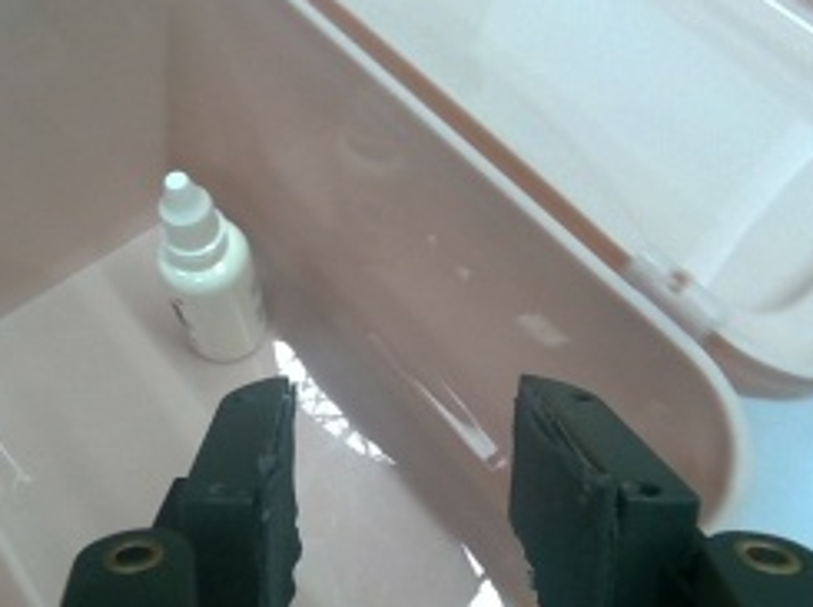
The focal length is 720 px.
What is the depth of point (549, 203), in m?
0.154
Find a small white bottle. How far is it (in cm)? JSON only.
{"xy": [207, 253], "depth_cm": 21.9}
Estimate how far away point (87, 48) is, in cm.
22.0
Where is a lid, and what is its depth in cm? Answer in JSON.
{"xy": [781, 150], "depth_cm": 20.1}
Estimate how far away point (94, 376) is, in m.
0.269
